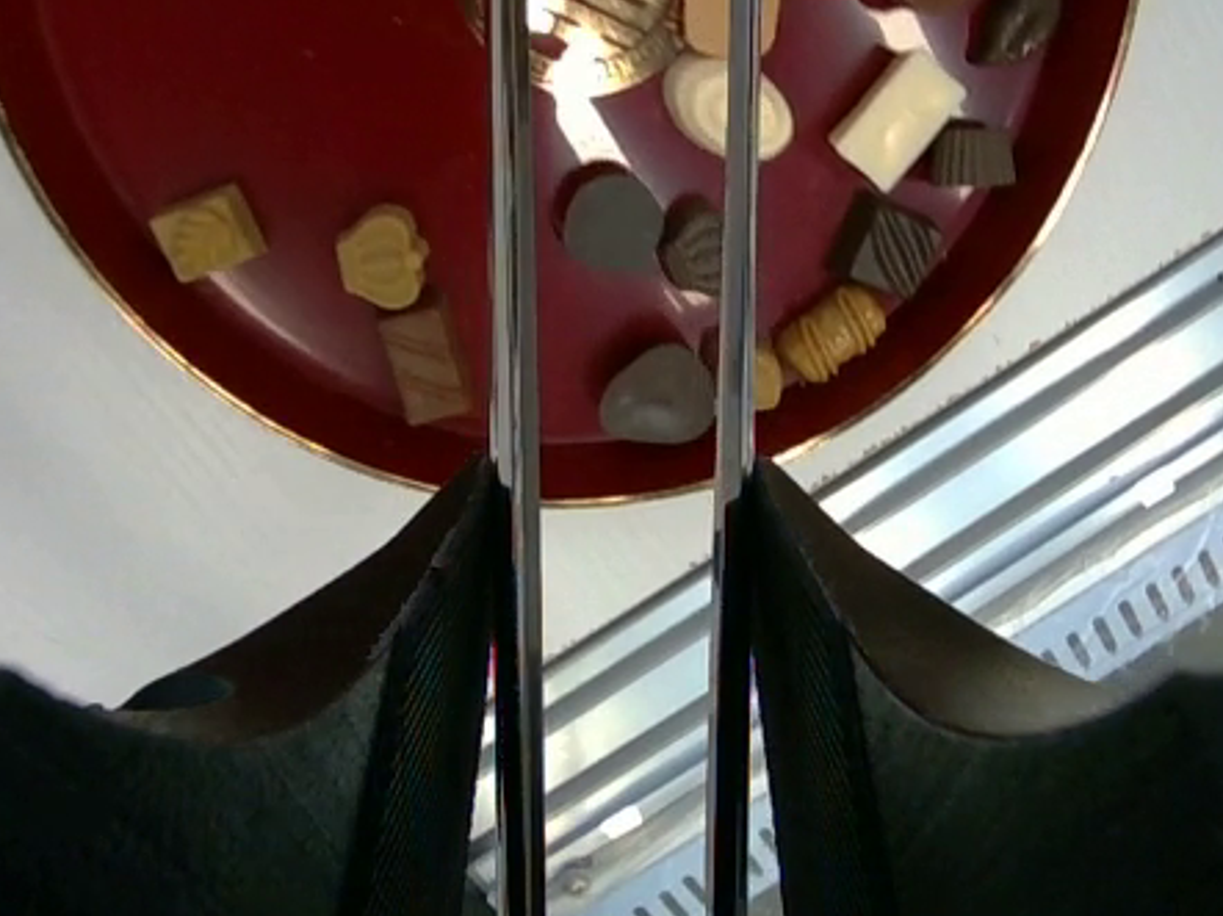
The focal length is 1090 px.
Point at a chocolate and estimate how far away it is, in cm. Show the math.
Pixel: (884, 250)
Opposite edges: (842, 229), (931, 268)
Size in the image = sqrt((931 - 842)^2 + (268 - 229)^2) = 97 px
True size: about 2.8 cm
Depth = focal length * true size / size in the image = 1090 * 2.8 / 97 = 31.5 cm
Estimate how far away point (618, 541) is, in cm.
35.2
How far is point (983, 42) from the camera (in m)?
0.312
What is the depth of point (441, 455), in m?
0.313
